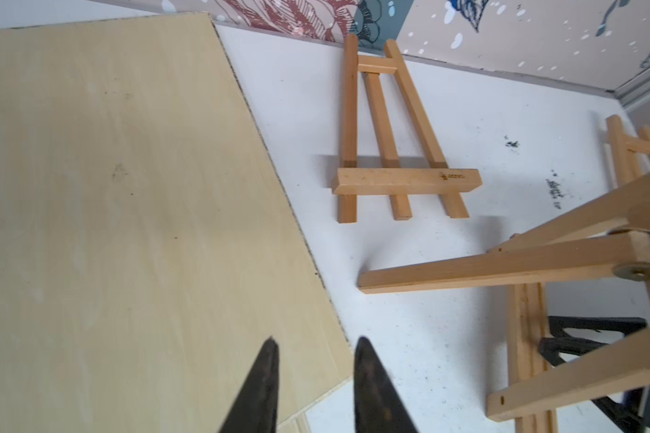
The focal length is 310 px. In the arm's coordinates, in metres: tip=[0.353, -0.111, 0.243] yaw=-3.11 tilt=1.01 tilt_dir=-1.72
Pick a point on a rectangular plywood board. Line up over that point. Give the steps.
Rectangular plywood board: at (114, 265)
Spot straight below the gripper: (248, 361)
Gap right in the picture: about -0.125 m
Gap up in the picture: about 0.069 m
Picture right, in the arm's axes = (cos(yaw), sin(yaw)) = (cos(-3.11), sin(-3.11)) = (-1.000, -0.032)
Picture up, in the arm's axes = (-sin(yaw), cos(yaw)) = (0.032, -1.000)
Move = gap right * picture right + gap up * picture up = -0.125 * (-1.000, -0.032) + 0.069 * (0.032, -1.000) = (0.127, -0.065) m
Goal = tip + move = (0.353, -0.111) + (0.127, -0.065) = (0.480, -0.176) m
Length of the move = sqrt(0.127^2 + (-0.065)^2) = 0.143 m
Lined up before moving (within 0.02 m)? 0.143 >= 0.02, so no
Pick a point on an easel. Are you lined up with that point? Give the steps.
Easel: at (401, 182)
Spot straight below the gripper: (248, 361)
Gap right in the picture: about 0.153 m
Gap up in the picture: about 0.169 m
Picture right, in the arm's axes = (cos(yaw), sin(yaw)) = (cos(-3.11), sin(-3.11)) = (-1.000, -0.032)
Picture up, in the arm's axes = (-sin(yaw), cos(yaw)) = (0.032, -1.000)
Move = gap right * picture right + gap up * picture up = 0.153 * (-1.000, -0.032) + 0.169 * (0.032, -1.000) = (-0.148, -0.174) m
Goal = tip + move = (0.353, -0.111) + (-0.148, -0.174) = (0.205, -0.285) m
Length of the move = sqrt((-0.148)^2 + (-0.174)^2) = 0.228 m
Lined up (within 0.02 m)? 0.228 >= 0.02, so no
